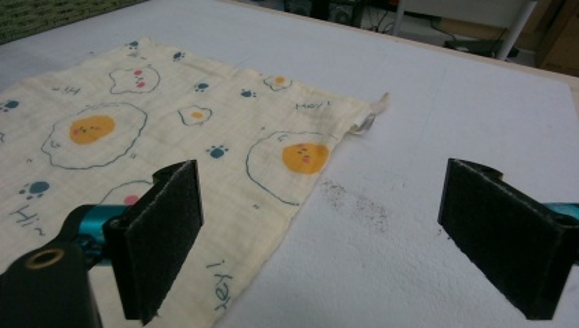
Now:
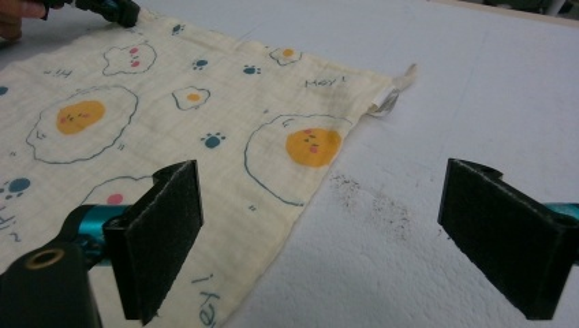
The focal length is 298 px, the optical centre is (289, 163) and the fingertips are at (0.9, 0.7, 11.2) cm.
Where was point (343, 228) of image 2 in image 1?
[333, 223]
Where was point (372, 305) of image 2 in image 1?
[359, 282]
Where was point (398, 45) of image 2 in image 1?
[373, 77]
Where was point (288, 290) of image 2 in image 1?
[289, 272]
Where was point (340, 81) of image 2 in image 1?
[326, 105]
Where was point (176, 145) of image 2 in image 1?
[185, 155]
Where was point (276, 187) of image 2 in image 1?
[276, 190]
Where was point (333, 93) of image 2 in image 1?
[320, 114]
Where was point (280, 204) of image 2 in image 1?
[280, 203]
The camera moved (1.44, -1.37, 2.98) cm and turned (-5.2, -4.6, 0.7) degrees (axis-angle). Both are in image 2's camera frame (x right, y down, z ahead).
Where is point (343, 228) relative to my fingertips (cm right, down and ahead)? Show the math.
In image 1: (333, 223)
Lens distortion: small
Corrected for the turn = (333, 223) rotated by (5.2, 4.6, -0.7) degrees = (358, 195)
Shift in y = 195 - 228 = -33 px
Pixels from centre = 195 - 163 = 32 px
Depth = (focal length × move down - pixels from centre × move ahead) / shift = (298 × (-1.37) - 32 × 2.98) / (-33) = (-408.26 - 95.36) / (-33) = -503.62 / (-33) = 15.3 cm
Right of the camera = (x - centre x) × depth / focal length = (343 - 289) × 15.3 / 298 = 2.8 cm
Down from the camera = (y - centre y) × depth / focal length = (228 - 163) × 15.3 / 298 = 3.3 cm
Offset = (right, down, depth) - fingertips = (2.8, 3.3, 15.3) - (0.9, 0.7, 11.2) = (1.9, 2.6, 4.1) cm
Is that point where the fingertips would close? no
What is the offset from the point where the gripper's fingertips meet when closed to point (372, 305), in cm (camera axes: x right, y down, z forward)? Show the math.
In image 1: (359, 282)
Lens distortion: small
Corrected for the turn = (359, 282) rotated by (5.2, 4.6, -0.7) degrees = (383, 253)
Shift in y = 253 - 305 = -52 px
Pixels from centre = 253 - 163 = 90 px
Depth = (focal length × move down - pixels from centre × move ahead) / shift = (298 × (-1.37) - 90 × 2.98) / (-52) = (-408.26 - 268.2) / (-52) = -676.46 / (-52) = 13.0 cm
Right of the camera = (x - centre x) × depth / focal length = (372 - 289) × 13.0 / 298 = 3.6 cm
Down from the camera = (y - centre y) × depth / focal length = (305 - 163) × 13.0 / 298 = 6.2 cm
Offset = (right, down, depth) - fingertips = (3.6, 6.2, 13.0) - (0.9, 0.7, 11.2) = (2.7, 5.5, 1.8) cm
Is that point where the fingertips would close? no
